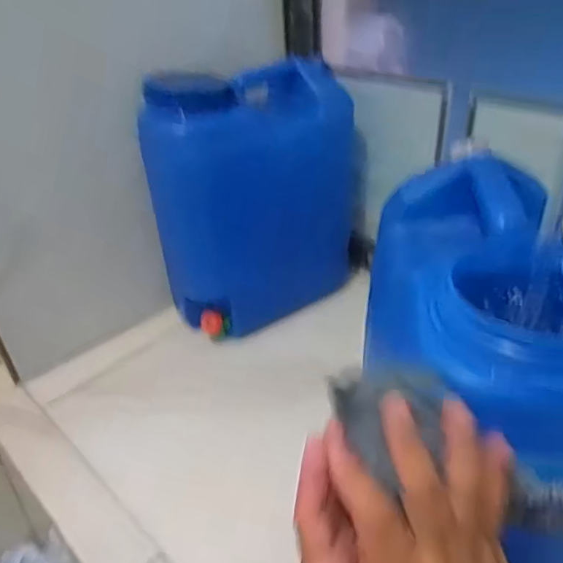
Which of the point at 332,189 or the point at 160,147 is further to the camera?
the point at 332,189

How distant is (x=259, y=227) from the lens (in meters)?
0.847

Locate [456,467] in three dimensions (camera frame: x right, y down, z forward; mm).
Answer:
(98, 105, 295)

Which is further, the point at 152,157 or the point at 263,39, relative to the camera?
the point at 263,39

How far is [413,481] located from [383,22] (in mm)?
1621

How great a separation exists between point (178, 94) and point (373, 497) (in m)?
0.607

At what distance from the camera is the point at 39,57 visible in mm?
772

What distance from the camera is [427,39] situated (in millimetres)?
1618

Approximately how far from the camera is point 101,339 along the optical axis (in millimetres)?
921

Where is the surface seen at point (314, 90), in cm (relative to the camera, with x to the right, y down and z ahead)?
(5.1, -29.3, 81.3)

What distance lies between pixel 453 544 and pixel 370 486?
57 mm

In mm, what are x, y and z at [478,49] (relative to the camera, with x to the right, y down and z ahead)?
(584, -688, 1579)

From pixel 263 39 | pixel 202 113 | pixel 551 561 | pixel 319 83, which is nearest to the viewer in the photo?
pixel 551 561

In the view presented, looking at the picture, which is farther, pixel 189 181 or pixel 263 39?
pixel 263 39

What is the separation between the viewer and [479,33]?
1564mm

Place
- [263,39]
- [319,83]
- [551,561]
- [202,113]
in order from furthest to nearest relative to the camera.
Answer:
[263,39] → [319,83] → [202,113] → [551,561]

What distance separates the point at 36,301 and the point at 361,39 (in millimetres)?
1279

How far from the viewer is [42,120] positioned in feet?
2.620

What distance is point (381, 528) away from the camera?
28.8cm

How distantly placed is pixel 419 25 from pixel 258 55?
0.882m

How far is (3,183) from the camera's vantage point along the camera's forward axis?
2.519 feet

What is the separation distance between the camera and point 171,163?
30.56 inches

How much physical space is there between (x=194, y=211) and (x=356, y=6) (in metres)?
1.113
